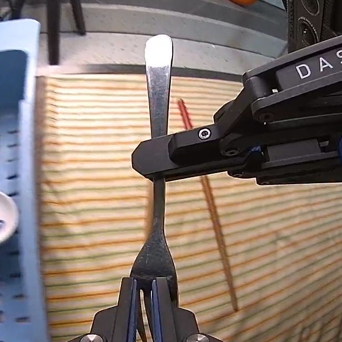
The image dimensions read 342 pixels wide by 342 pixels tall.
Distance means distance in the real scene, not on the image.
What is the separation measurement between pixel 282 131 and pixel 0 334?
222mm

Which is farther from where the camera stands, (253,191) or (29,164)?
(253,191)

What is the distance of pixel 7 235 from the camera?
0.586ft

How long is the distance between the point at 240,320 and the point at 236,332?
0.038ft

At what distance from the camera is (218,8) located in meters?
0.453

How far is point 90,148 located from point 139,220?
79 mm

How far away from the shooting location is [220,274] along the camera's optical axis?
22.2cm

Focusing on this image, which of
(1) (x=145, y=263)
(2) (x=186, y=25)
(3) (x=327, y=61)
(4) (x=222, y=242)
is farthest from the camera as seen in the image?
(2) (x=186, y=25)

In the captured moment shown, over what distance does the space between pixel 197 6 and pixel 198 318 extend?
47.2 centimetres

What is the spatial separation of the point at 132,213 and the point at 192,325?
5.71 inches

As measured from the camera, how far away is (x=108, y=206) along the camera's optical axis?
0.720ft

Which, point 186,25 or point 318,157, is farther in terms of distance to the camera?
point 186,25

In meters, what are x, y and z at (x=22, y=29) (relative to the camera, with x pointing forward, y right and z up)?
(0.236, -0.145, 0.151)

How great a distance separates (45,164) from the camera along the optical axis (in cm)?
21.9

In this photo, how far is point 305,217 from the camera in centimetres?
29.1

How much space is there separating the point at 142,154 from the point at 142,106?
167mm

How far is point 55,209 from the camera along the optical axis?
203 millimetres

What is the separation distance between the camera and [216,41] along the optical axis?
1.676ft

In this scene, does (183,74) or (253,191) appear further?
(183,74)

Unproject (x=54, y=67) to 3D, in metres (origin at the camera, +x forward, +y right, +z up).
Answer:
(0.337, -0.149, 0.142)

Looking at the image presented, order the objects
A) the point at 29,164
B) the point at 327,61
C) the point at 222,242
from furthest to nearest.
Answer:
the point at 222,242, the point at 29,164, the point at 327,61

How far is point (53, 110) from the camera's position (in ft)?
0.813

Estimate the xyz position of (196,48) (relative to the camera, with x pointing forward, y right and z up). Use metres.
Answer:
(0.481, 0.049, 0.223)
